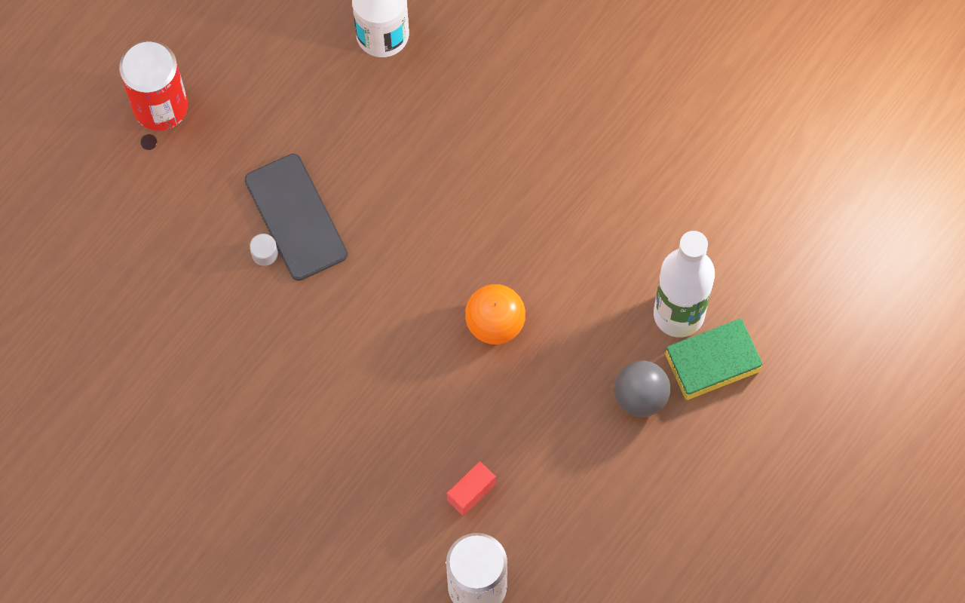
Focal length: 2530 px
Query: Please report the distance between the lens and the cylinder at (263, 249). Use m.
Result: About 2.94 meters.
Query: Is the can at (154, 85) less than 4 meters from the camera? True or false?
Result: True.
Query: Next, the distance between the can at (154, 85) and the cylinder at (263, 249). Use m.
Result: About 0.23 meters.
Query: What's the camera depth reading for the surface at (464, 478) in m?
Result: About 2.84 meters.
